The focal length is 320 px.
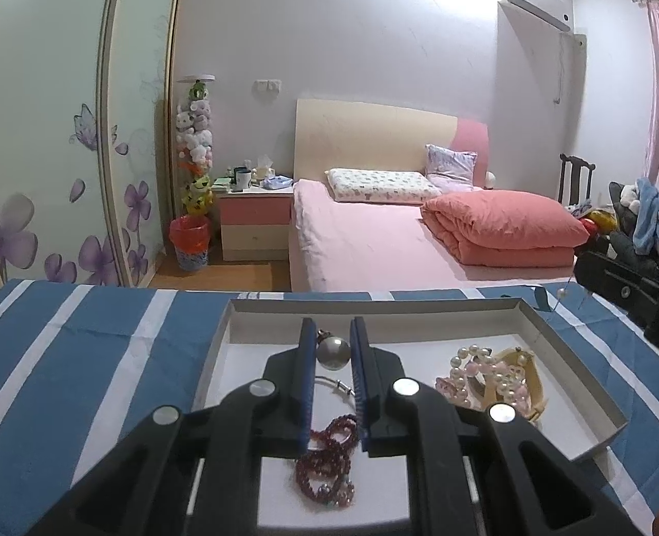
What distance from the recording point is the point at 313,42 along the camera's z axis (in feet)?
5.595

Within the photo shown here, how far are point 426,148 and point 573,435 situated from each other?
216.0cm

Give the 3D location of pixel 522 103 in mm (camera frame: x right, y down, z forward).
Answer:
(1650, -1380, 2054)

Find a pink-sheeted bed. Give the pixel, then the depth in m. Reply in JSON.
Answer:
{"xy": [364, 240], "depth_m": 1.302}

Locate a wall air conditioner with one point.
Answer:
(537,9)

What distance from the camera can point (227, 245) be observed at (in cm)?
191.4

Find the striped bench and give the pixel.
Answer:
[52, 351]

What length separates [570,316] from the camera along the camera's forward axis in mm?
345

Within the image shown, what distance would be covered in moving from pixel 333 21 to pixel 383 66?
18.86 inches

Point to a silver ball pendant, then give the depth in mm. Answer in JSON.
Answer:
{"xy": [332, 353], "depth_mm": 121}

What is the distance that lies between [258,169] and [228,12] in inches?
45.61

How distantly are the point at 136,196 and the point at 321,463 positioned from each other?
1734mm

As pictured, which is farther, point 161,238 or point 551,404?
point 161,238

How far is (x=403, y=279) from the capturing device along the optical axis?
104.5 centimetres

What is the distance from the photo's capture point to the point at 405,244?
129.8 centimetres

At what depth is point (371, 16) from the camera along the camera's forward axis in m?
1.655

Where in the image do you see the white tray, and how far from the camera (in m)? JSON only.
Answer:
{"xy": [559, 377], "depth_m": 0.240}

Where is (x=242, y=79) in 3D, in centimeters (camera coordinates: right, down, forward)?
(-58.0, -122.9, 175.8)

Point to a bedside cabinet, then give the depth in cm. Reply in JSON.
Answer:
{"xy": [255, 223], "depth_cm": 187.0}

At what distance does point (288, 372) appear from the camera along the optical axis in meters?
0.088

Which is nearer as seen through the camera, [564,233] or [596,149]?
[564,233]

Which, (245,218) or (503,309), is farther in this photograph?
(245,218)

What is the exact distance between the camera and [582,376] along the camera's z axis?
21.2 centimetres
